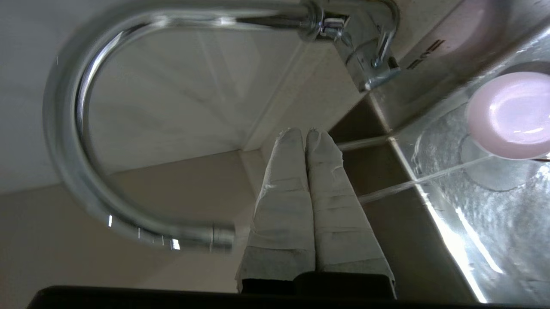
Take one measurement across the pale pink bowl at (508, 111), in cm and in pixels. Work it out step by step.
Actual size ~ 12.3 cm
Edges: (508, 74), (508, 158)
Size in pixels = 158 - 74 = 84 px
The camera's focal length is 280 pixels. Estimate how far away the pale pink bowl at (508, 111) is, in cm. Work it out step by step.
Depth = focal length * actual size / size in pixels = 280 * 12.3 / 84 = 41.0 cm
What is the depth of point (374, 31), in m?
0.281
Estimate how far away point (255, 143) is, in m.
0.693
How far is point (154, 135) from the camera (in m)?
0.507
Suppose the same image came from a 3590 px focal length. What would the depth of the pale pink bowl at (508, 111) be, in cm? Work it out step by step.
Depth = focal length * actual size / size in pixels = 3590 * 12.3 / 84 = 525.7 cm
